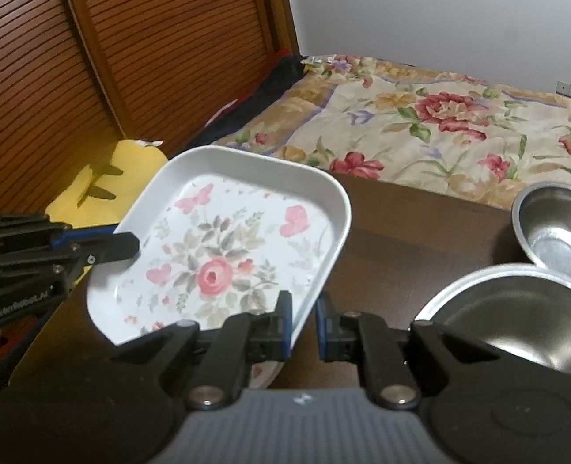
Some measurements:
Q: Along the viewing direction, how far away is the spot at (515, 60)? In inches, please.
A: around 52.2 in
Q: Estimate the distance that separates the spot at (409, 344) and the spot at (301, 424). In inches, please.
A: around 1.9 in
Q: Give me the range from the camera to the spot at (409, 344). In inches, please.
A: around 3.4 in
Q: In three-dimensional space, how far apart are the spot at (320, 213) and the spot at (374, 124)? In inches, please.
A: around 32.3 in
